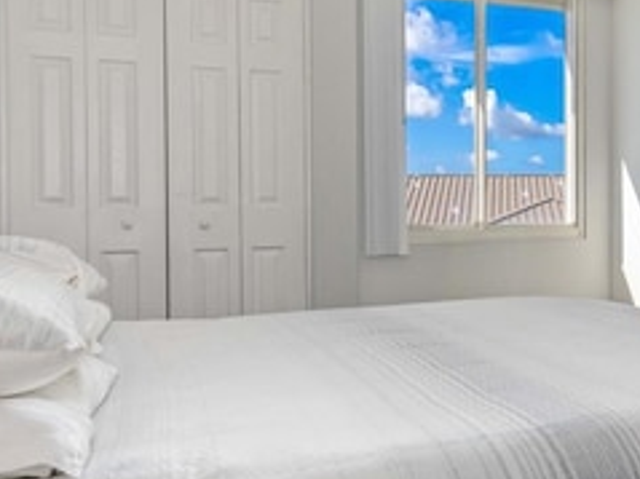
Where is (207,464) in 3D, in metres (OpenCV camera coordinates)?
(-0.13, 0.28, 1.06)

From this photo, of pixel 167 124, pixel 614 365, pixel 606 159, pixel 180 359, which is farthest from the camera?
pixel 606 159

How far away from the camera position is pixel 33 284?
1406 millimetres

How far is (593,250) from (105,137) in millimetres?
2918

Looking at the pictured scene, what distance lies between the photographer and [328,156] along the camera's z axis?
13.2ft

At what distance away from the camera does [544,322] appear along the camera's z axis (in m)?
2.10

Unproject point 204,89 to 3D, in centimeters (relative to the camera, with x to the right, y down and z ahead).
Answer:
(-50, -70, 387)

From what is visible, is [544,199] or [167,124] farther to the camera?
[544,199]

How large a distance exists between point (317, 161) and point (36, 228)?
125 cm

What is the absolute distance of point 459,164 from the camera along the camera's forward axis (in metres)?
4.73

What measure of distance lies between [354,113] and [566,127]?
1.61m

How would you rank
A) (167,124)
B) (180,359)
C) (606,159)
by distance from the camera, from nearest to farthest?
(180,359) < (167,124) < (606,159)

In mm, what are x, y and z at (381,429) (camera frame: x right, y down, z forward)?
(95, 275, 1162)

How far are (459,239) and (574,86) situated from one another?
1.26 metres

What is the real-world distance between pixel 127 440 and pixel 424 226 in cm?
357

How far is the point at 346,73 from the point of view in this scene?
13.2 feet

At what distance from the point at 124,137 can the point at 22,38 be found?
1.84 ft

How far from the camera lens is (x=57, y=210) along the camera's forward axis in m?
3.76

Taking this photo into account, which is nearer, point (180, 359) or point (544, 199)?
point (180, 359)

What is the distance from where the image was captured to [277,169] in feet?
13.0

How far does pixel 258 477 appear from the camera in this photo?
1.01m

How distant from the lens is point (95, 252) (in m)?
3.80
